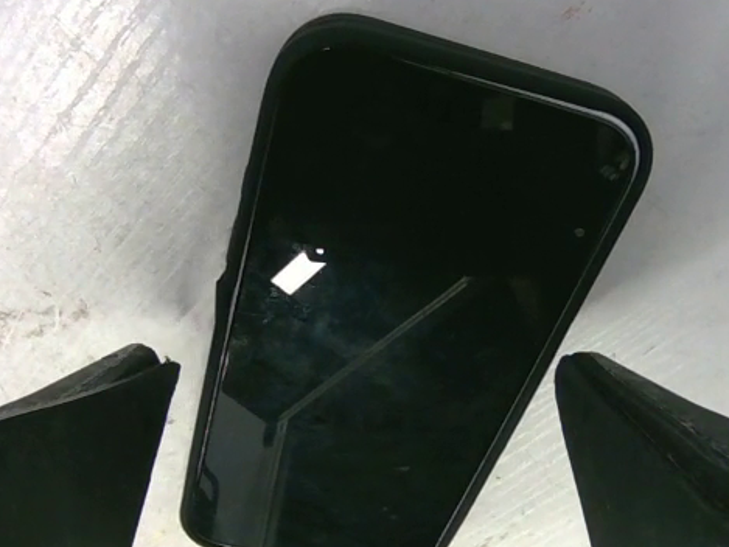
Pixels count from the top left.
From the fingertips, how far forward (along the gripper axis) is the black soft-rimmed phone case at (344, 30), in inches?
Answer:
1.1 in.
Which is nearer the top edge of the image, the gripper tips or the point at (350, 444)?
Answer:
The gripper tips.
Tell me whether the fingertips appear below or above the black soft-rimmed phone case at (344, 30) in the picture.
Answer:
Below.
